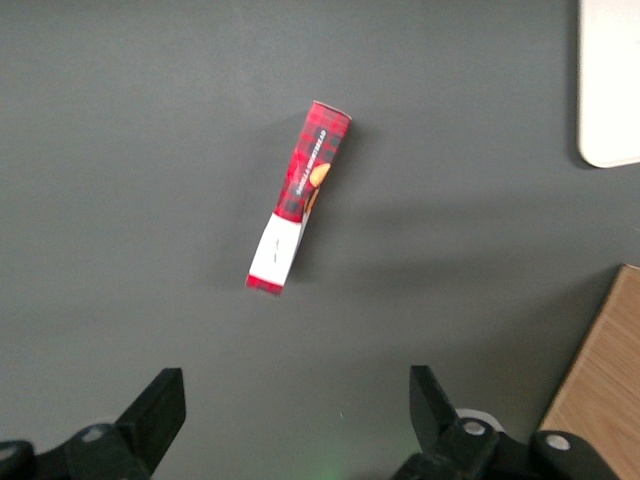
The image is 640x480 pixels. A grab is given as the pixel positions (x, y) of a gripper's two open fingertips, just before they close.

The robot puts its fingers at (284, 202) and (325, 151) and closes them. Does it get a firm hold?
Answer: No

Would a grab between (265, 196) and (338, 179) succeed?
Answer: Yes

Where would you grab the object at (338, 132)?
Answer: [[271, 192], [319, 211]]

